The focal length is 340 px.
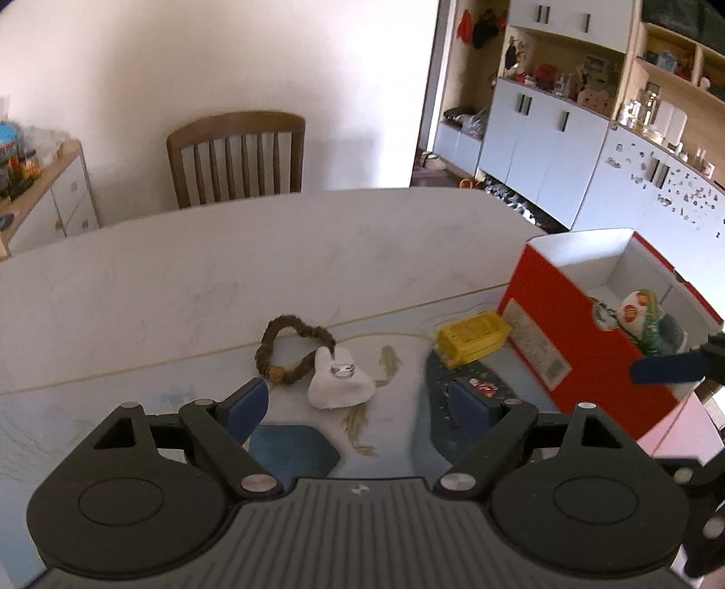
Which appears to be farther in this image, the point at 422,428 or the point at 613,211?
the point at 613,211

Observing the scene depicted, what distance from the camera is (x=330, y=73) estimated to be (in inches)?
38.17

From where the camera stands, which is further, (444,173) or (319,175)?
(444,173)

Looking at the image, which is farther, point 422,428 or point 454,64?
point 454,64

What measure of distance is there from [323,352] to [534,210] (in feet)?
7.799

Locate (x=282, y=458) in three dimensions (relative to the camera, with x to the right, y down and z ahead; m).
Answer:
(-0.058, 0.116, 0.229)

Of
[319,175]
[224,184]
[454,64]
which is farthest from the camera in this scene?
[454,64]

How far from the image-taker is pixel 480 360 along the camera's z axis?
319 millimetres

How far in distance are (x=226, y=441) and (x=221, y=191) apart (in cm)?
113.2

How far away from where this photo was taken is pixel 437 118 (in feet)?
8.853

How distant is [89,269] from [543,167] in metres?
2.389

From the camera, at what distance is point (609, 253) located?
386 millimetres

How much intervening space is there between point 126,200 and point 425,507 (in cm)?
127.2

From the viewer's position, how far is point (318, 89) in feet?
3.272

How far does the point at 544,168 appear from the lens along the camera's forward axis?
190.2cm

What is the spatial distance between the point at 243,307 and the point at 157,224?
24.6cm

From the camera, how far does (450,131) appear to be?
2628mm

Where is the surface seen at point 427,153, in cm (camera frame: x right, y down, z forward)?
(60.2, -133.7, 281.3)

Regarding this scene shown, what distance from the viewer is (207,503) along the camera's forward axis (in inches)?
1.94

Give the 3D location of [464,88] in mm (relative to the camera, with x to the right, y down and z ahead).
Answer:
(955, -1958, 2549)

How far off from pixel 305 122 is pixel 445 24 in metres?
2.294

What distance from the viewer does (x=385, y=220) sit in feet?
1.636

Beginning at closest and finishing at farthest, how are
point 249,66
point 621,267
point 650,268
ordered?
point 650,268, point 621,267, point 249,66
